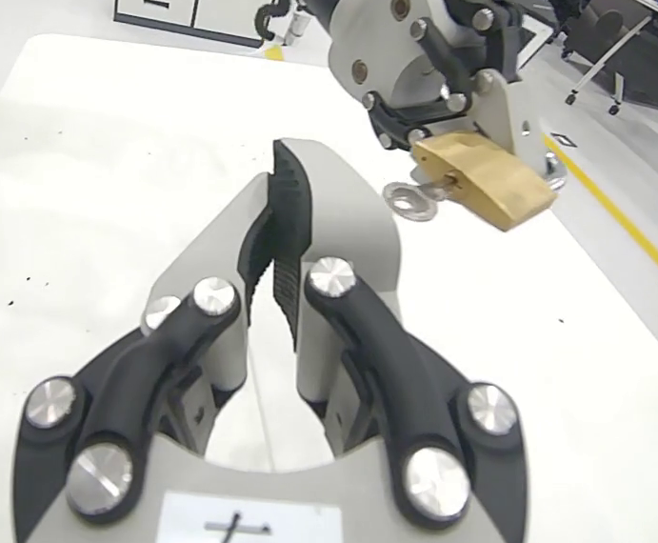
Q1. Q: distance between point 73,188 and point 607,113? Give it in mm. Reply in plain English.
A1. Close to 3462 mm.

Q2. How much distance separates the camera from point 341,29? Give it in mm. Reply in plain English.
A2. Depth: 211 mm.

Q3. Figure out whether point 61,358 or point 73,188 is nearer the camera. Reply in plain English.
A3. Point 61,358 is closer to the camera.

